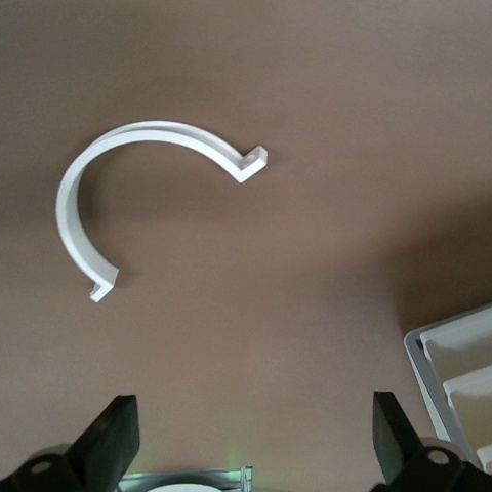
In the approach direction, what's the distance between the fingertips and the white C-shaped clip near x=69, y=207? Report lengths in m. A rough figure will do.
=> About 0.14 m along the axis.
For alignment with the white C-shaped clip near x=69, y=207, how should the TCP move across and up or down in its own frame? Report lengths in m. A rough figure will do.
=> Correction is 0.15 m to the left and 0.08 m up.
